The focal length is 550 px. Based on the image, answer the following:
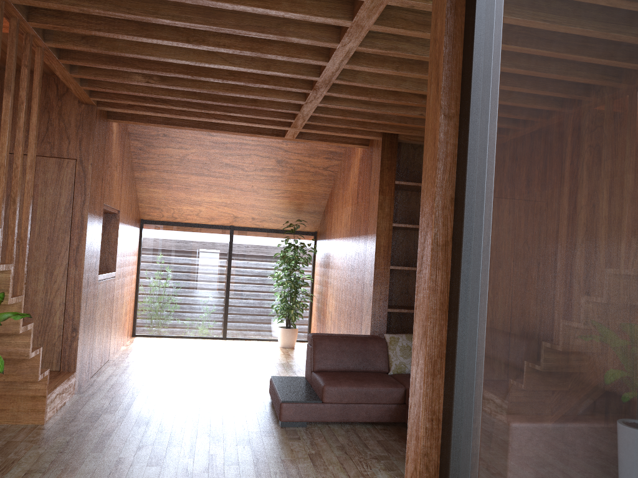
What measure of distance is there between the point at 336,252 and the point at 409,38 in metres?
3.75

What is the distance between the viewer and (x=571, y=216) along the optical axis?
1.00 m

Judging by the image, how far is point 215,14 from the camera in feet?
8.91

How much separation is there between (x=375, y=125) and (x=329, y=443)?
99.9 inches

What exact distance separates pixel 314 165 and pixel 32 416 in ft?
13.2

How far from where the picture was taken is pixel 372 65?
316cm

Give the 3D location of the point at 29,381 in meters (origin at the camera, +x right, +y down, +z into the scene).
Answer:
(-1.93, 0.90, 3.57)

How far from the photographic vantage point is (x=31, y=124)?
10.3 ft

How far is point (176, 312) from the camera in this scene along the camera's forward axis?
742 cm

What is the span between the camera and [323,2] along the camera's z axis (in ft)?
8.32

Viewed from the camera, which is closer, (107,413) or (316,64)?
(316,64)

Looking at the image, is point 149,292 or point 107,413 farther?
point 149,292

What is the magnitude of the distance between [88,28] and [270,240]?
4.96 m

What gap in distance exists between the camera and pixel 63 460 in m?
3.02

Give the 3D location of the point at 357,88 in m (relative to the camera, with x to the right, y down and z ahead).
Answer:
(0.20, -1.03, 3.72)

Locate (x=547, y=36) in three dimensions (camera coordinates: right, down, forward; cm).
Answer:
(44, -42, 112)

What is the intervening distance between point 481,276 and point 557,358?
1.12 feet

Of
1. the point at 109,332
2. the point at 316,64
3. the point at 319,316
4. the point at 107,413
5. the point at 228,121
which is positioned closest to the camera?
the point at 316,64

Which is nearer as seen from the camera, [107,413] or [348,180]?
[107,413]

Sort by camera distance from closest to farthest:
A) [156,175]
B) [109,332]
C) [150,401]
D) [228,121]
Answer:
[150,401]
[228,121]
[109,332]
[156,175]

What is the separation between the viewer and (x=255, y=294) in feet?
25.1

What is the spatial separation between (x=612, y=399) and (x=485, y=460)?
1.50 feet

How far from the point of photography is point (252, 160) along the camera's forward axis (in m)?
6.45
